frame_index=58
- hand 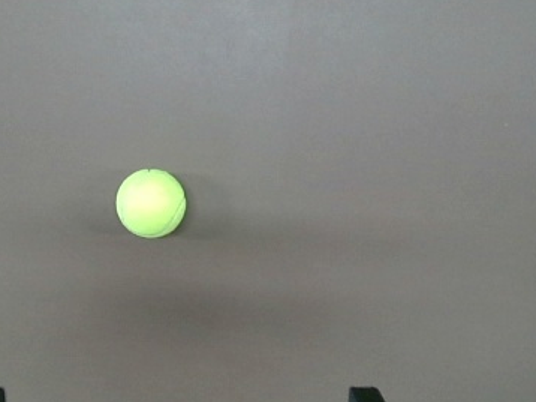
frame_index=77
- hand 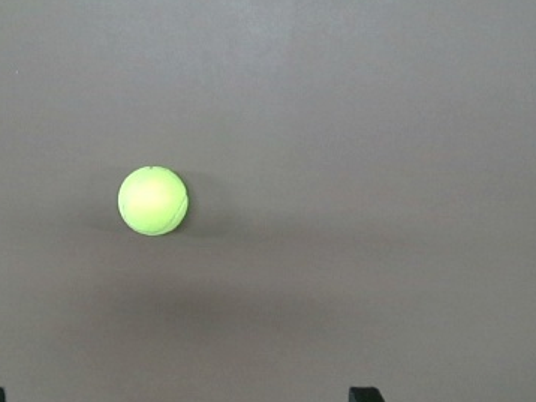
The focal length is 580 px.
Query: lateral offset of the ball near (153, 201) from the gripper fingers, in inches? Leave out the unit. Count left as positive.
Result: 1.9
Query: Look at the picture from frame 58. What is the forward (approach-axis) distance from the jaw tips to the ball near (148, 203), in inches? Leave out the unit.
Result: 14.6
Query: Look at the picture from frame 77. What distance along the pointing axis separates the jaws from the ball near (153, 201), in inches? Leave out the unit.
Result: 14.6
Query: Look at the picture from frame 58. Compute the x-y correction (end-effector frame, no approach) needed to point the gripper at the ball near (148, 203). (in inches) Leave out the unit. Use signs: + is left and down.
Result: 2.0, -0.2
